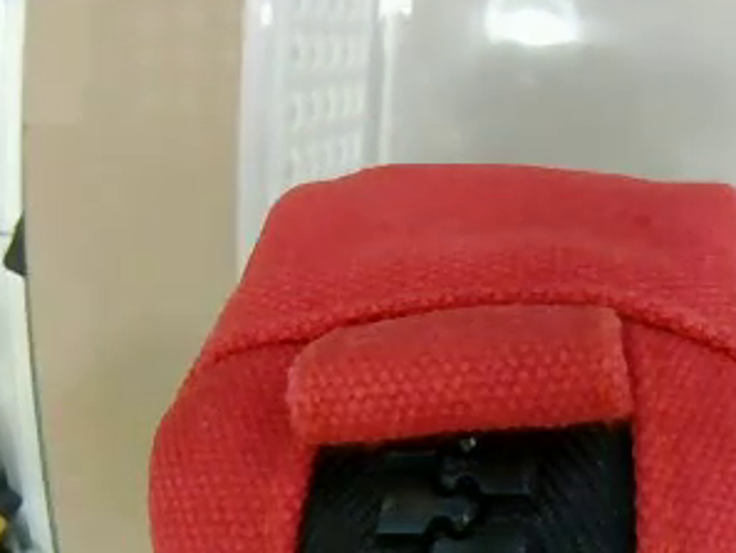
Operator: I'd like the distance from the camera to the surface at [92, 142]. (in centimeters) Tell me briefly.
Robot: The surface at [92, 142] has a depth from the camera of 26.3 centimeters.
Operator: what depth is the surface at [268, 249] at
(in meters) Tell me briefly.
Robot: The distance from the camera to the surface at [268, 249] is 0.100 meters.
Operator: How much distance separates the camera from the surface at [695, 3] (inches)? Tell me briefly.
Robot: The surface at [695, 3] is at a depth of 8.6 inches.
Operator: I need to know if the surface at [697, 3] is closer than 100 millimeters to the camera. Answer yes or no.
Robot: No
